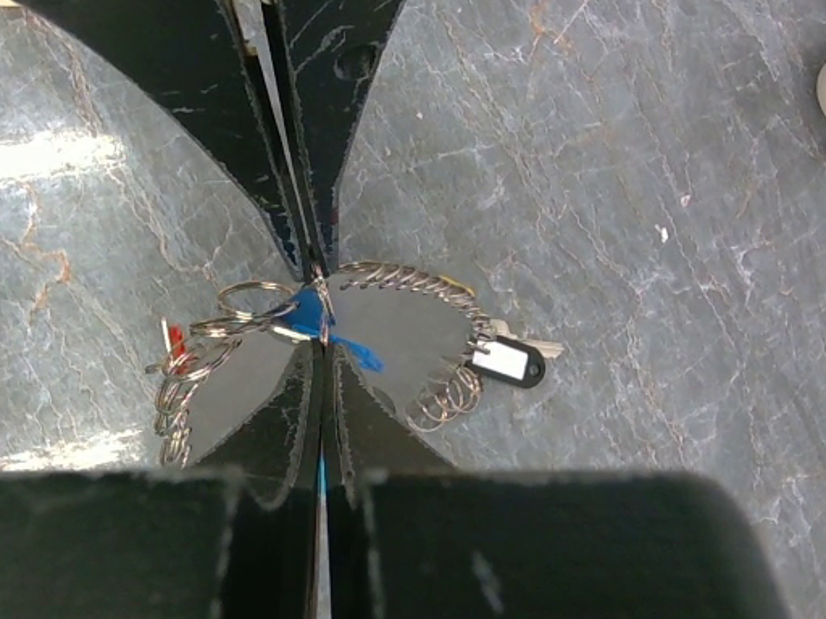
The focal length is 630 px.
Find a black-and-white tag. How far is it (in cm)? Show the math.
Position in the image: (508, 360)
Edges: (503, 380), (516, 340)
Size in the image = √((516 − 503)² + (380 − 340)²) = 42 px
Physical size ≈ 2.1 cm
Depth = focal length × physical size ÷ size in the image = 630 × 2.1 ÷ 42 = 31.5 cm
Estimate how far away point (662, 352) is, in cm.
34.4
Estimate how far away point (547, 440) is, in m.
0.323
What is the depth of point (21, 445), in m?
0.263
